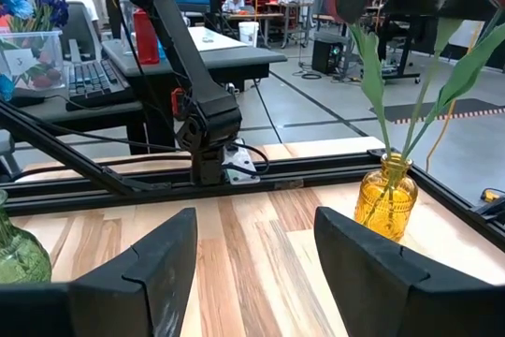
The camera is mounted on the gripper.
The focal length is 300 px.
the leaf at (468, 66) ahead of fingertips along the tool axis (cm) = 21.7
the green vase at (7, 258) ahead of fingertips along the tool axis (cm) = 14.8
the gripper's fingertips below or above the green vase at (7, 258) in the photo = above
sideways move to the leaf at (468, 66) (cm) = 22.7 right
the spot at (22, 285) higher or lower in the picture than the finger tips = lower
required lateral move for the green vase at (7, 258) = left
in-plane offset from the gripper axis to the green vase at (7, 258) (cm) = 22.8 left, 12.9 down
